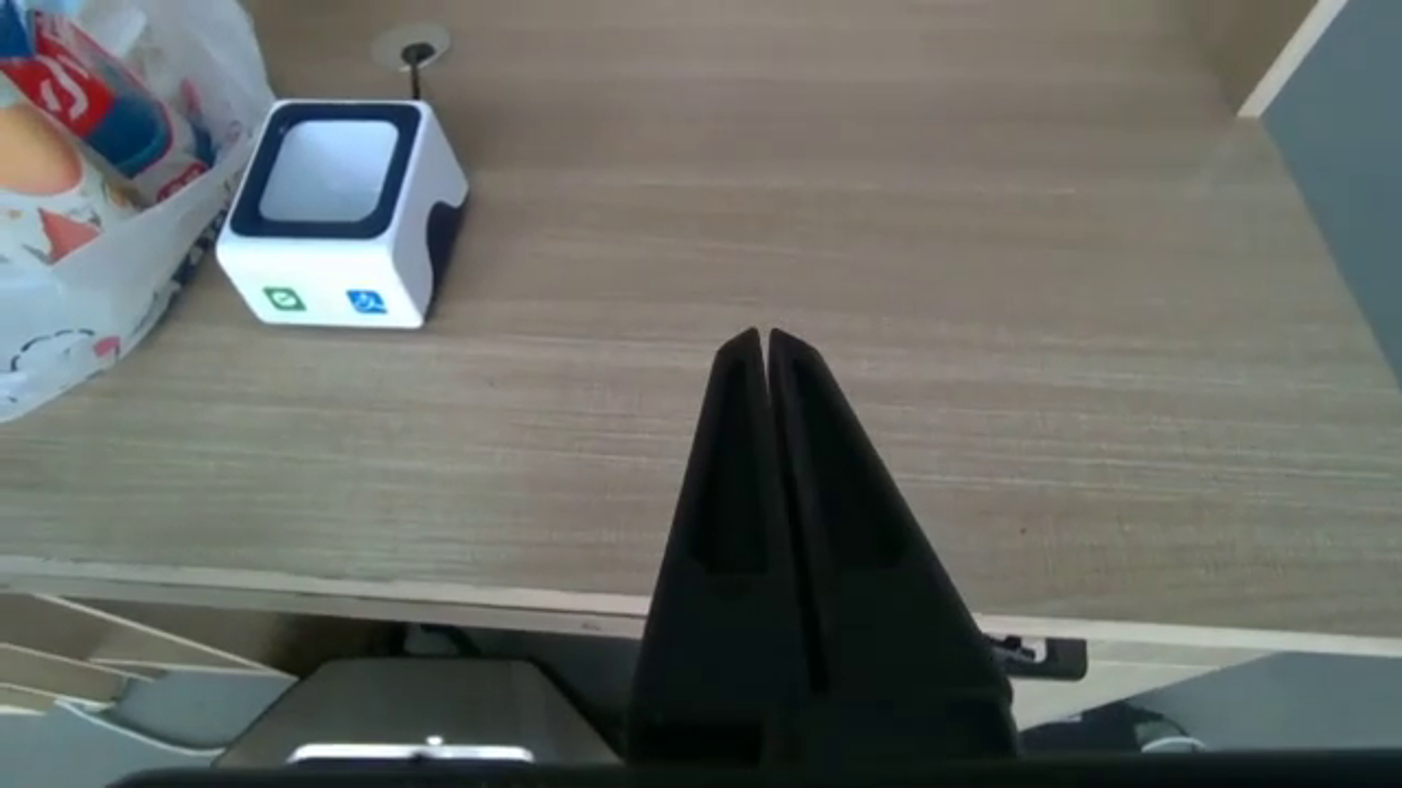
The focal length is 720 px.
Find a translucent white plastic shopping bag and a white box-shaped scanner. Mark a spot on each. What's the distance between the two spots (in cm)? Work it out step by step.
Translucent white plastic shopping bag: at (79, 305), depth ≈ 36.0 cm
White box-shaped scanner: at (338, 237), depth ≈ 37.4 cm
Difference across the image ≈ 13.1 cm
Depth difference = 37.4 - 36.0 = 1.4 cm
Distance = √(difference across the image² + depth difference²) = √(13.1² + 1.4²) = 13.2 cm
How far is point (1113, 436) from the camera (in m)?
0.392
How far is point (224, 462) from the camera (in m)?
0.384
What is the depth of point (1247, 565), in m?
0.349
